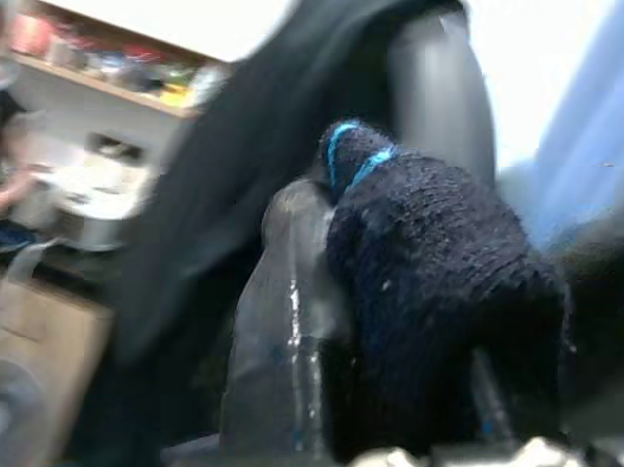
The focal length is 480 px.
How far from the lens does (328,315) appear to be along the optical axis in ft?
0.208

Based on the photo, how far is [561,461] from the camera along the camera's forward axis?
0.065m

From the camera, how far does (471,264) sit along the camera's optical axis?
5.9 centimetres

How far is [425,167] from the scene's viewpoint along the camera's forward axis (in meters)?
0.064

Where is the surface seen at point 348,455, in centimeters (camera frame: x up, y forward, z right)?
(-3.4, 7.4, 0.6)

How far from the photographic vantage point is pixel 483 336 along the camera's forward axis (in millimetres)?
66

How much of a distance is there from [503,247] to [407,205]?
1.4cm

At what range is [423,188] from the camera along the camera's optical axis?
60 mm

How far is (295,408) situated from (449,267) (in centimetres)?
3.1

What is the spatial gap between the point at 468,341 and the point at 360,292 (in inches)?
0.67

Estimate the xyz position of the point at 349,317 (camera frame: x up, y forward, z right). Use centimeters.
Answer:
(-1.1, 6.4, 0.5)

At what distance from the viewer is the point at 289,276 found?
0.216 ft

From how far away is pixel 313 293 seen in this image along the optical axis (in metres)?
0.064

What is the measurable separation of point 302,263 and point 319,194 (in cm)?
1.6

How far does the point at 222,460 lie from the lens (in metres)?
0.059

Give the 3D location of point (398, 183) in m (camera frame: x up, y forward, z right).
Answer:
(0.006, 0.060, 0.011)

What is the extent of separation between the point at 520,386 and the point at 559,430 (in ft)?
0.033
